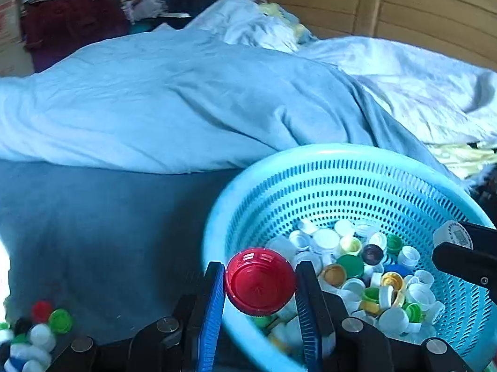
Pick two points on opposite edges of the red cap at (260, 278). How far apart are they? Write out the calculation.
Real span ≈ 2.9 cm
Edges: (260, 247), (260, 316)
Span in pixels = 316 − 247 = 69 px
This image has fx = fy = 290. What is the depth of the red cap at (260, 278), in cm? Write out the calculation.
Depth = focal length × real span ÷ span in pixels = 290 × 2.9 ÷ 69 = 12.2 cm
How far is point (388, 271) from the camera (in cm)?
34.4
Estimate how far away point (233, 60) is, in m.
0.73
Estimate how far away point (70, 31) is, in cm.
106.0
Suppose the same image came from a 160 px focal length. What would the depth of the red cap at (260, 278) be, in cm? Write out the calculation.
Depth = focal length × real span ÷ span in pixels = 160 × 2.9 ÷ 69 = 6.7 cm
